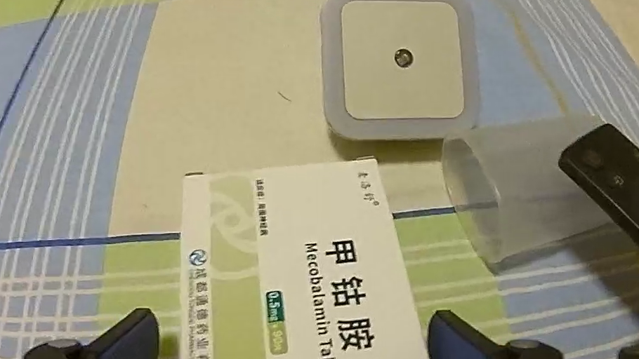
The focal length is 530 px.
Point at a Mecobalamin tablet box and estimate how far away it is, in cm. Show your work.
Pixel: (307, 303)
Opposite edges: (184, 314), (417, 315)
Span in pixels = √((417 - 184)² + (315 - 314)²) = 233 px
Physical span ≈ 6.8 cm
Distance from the camera = focal length × physical span / span in pixels = 530 × 6.8 / 233 = 15.5 cm
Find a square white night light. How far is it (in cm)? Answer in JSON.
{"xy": [402, 68], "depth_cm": 20.0}
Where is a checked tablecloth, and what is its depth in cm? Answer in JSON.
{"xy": [61, 108], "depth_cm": 24.3}
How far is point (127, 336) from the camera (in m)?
0.122
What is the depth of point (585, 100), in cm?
23.9
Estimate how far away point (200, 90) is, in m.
0.246
